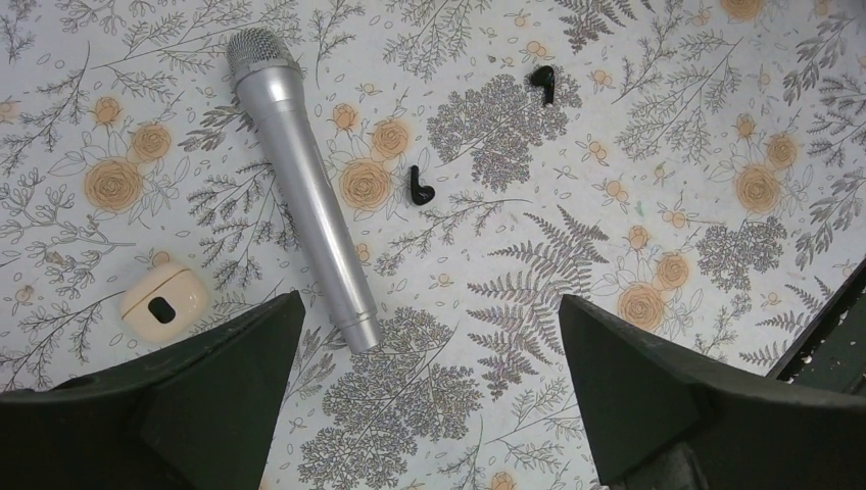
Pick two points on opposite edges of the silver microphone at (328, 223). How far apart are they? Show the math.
True span: about 23.1 cm
Edge pixels: (246, 30), (379, 342)
Span in pixels = sqrt((379 - 246)^2 + (342 - 30)^2) = 339 px
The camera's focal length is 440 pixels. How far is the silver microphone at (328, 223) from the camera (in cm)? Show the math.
Depth = focal length * true span / span in pixels = 440 * 23.1 / 339 = 30.0 cm
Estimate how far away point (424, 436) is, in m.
0.324
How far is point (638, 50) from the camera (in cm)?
36.7
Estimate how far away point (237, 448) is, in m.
0.102
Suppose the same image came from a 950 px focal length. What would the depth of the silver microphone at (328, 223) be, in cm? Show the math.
Depth = focal length * true span / span in pixels = 950 * 23.1 / 339 = 64.7 cm
